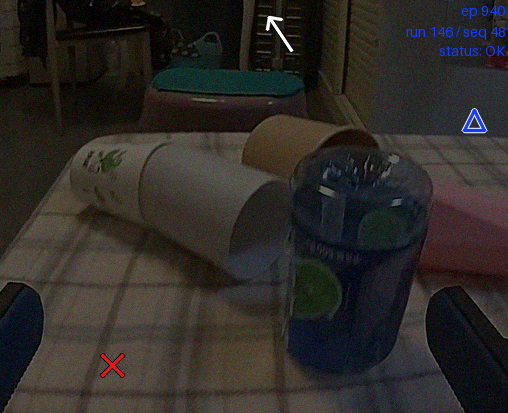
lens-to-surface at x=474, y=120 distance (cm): 139
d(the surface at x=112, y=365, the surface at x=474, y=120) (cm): 144
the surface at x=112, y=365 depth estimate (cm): 24
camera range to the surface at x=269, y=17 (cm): 232
